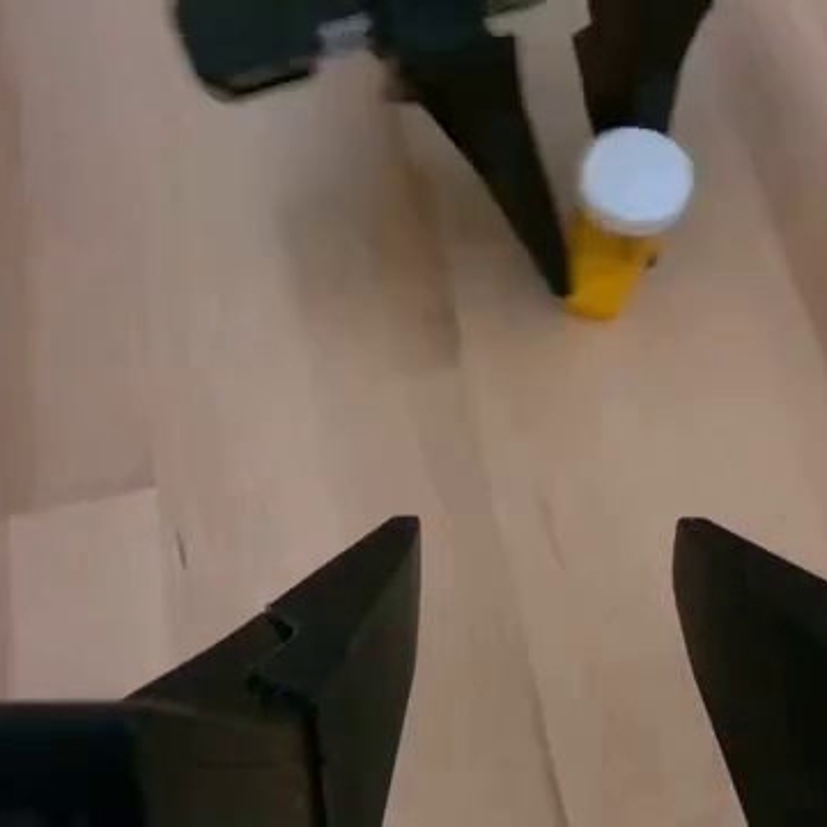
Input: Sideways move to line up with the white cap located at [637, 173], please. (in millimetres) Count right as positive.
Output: 28
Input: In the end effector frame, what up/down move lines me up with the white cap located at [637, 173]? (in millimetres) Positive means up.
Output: 47
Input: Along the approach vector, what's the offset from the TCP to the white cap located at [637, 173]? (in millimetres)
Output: 106
